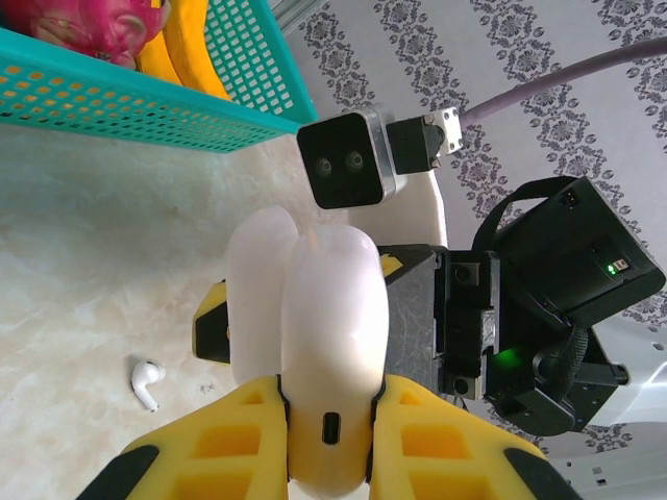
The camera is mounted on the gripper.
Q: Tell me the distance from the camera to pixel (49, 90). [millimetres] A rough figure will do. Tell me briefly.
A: 230 mm from the camera.
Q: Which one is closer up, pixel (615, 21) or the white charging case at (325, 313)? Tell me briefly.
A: The white charging case at (325, 313), it seems.
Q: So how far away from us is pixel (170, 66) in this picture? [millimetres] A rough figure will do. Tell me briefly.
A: Roughly 372 mm.
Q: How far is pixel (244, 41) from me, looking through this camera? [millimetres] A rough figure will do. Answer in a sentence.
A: The camera is 452 mm from pixel (244, 41).
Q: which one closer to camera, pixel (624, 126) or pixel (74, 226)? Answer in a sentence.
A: Pixel (74, 226) is in front.
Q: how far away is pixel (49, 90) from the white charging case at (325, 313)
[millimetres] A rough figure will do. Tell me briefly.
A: About 245 mm apart.
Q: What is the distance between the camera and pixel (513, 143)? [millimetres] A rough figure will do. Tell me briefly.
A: About 654 mm.
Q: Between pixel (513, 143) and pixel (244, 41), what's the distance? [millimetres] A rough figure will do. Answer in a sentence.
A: That's roughly 444 mm.
